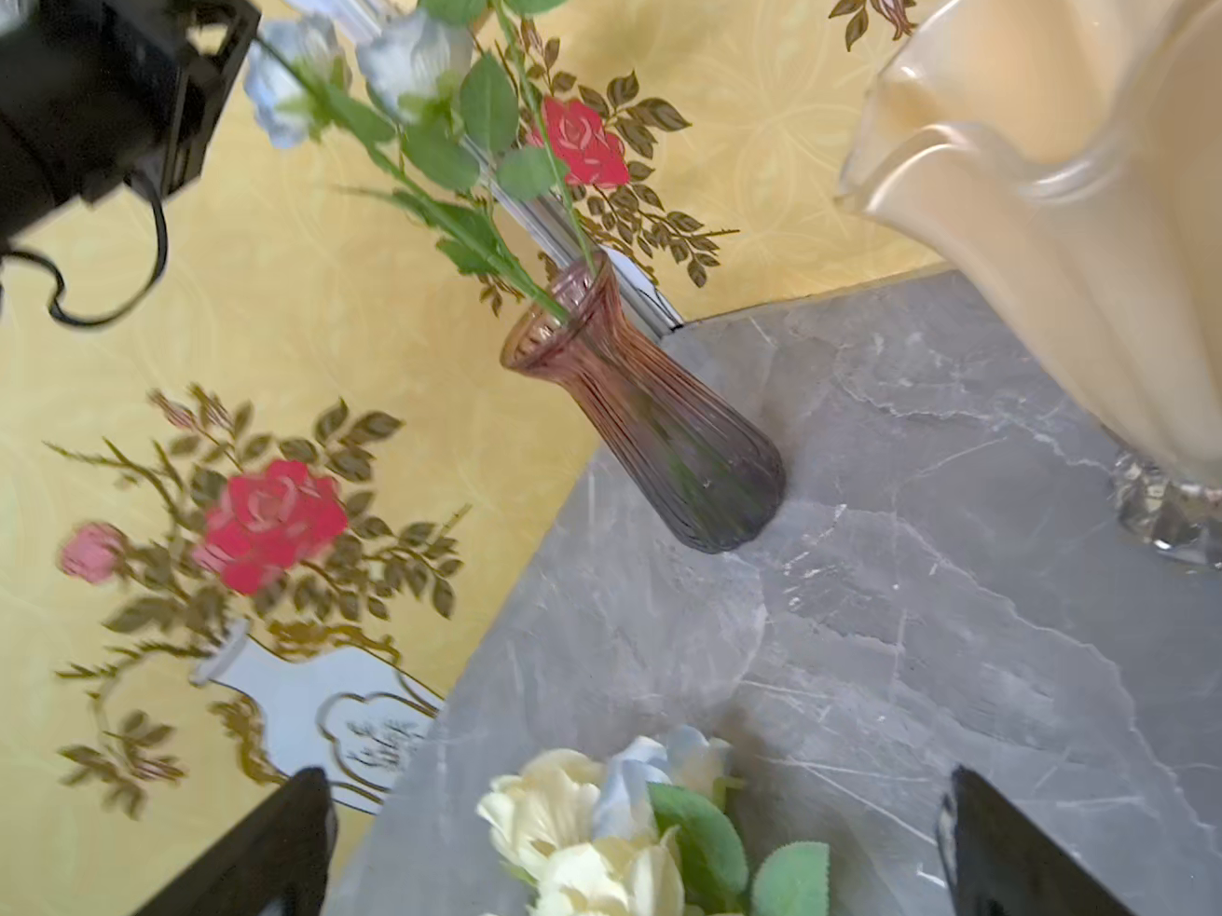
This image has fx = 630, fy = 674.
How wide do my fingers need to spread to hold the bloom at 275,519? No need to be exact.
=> 9 cm.
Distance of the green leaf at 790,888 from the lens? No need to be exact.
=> 27 cm.
